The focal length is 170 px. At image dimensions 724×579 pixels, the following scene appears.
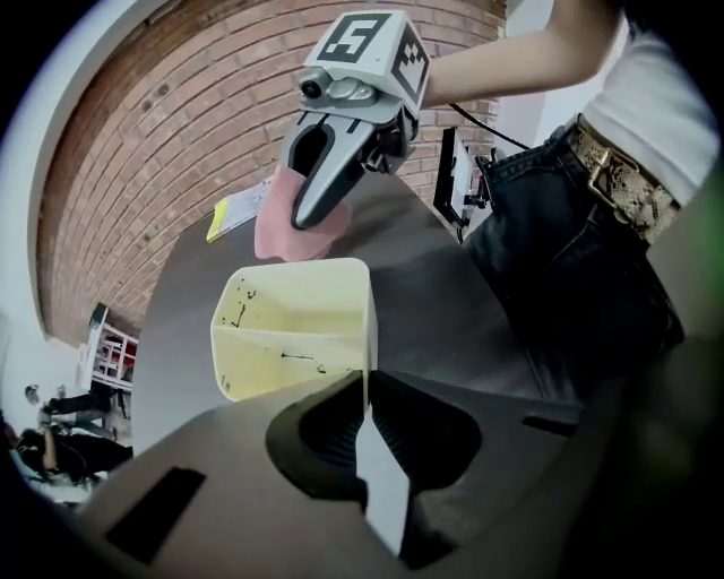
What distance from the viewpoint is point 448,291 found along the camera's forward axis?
0.685ft

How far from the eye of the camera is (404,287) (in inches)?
8.70

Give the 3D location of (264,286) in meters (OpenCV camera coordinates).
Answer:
(-0.091, 0.000, 0.143)

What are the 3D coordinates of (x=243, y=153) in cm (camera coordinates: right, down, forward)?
(-36.6, -41.0, 37.7)

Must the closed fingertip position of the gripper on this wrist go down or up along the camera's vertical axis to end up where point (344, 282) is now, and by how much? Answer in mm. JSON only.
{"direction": "up", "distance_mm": 57}

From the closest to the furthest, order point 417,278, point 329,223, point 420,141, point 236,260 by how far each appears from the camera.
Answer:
point 329,223 < point 417,278 < point 236,260 < point 420,141

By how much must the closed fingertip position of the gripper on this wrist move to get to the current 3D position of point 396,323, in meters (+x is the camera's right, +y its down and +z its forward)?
(0.032, -0.009, 0.089)

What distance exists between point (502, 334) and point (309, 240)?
246mm

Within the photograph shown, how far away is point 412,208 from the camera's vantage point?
0.301 metres

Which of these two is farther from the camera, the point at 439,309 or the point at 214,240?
the point at 214,240

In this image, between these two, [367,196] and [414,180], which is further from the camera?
[414,180]

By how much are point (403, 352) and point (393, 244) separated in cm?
16.1

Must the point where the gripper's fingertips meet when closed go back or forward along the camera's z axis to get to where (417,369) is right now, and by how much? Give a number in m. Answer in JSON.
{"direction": "forward", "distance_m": 0.059}

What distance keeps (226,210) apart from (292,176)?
47.4 centimetres

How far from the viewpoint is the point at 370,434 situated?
147mm

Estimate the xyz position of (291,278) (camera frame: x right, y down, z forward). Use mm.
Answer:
(-61, -7, 138)

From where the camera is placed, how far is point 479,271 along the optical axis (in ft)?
0.706

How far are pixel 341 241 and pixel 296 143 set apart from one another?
0.556ft

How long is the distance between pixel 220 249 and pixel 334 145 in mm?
399

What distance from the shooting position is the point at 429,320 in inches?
7.64

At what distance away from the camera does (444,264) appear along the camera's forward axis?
0.755ft

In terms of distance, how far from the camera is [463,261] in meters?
0.227

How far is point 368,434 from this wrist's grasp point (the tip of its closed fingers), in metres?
0.111

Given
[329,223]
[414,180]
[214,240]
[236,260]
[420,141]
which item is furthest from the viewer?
[414,180]

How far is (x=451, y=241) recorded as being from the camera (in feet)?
0.815

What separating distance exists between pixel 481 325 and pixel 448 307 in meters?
0.046

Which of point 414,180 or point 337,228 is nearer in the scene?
point 337,228
